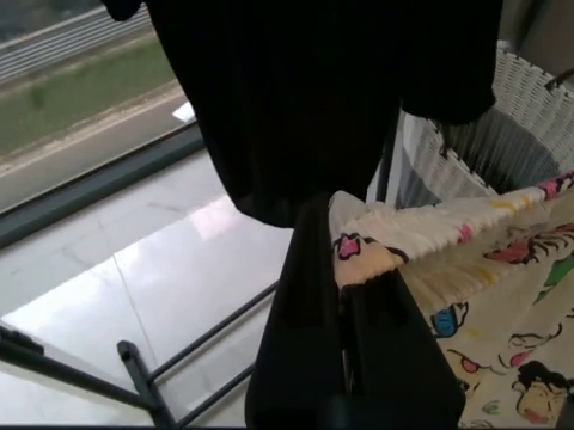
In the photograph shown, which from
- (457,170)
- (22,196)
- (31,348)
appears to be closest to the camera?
(31,348)

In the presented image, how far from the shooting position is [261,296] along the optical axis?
1.05 m

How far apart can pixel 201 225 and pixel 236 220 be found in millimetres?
111

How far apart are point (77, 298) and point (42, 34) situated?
707mm

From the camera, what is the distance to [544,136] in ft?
2.87

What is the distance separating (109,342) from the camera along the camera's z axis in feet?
3.42

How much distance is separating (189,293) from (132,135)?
22.70 inches

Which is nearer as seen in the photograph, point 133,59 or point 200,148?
point 133,59

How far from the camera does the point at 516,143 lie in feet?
3.15

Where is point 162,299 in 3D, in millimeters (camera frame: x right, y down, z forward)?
(-354, 238, 1101)

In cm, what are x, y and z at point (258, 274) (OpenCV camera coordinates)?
(-8.3, 16.9, 111.3)

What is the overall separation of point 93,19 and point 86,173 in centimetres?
50.2

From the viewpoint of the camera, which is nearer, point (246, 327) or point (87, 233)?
point (246, 327)

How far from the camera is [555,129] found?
0.84m

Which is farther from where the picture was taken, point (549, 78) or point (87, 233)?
point (87, 233)

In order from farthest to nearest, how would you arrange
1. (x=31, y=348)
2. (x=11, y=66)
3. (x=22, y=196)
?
(x=22, y=196)
(x=11, y=66)
(x=31, y=348)

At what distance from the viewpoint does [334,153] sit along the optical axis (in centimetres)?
58.0

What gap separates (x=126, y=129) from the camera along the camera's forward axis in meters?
1.27

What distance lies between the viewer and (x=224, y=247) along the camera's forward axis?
117.8 cm

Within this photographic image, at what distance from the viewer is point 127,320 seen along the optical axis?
1072 millimetres

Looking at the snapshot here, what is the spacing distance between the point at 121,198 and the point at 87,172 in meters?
0.14

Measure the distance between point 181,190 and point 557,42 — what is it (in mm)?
1465

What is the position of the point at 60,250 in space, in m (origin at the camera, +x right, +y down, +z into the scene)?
(-0.716, 0.112, 1.236)
